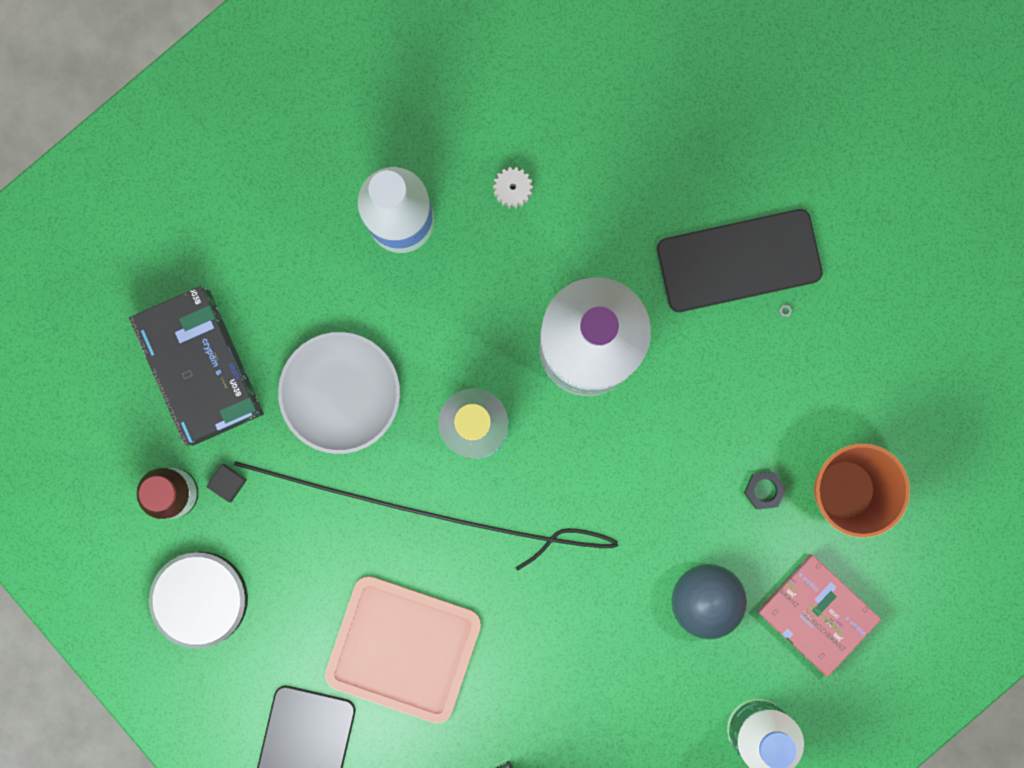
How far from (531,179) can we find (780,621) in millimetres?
456

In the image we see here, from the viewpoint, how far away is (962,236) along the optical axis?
7.037 ft

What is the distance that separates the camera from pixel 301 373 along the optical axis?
2.13 m

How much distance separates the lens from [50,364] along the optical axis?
2.14 meters

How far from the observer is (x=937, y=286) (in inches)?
84.38

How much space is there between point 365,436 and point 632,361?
330mm

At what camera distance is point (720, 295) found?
84.06 inches

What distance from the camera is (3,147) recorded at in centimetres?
305.4

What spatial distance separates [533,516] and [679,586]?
14.9cm

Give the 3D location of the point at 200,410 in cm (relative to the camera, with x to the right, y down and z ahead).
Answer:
(-27.3, 2.3, 207.7)

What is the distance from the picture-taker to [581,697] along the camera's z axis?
6.987ft

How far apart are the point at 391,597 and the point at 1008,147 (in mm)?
691

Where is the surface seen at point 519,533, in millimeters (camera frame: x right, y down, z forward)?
(7, 135, 2131)

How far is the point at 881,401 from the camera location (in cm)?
213.9
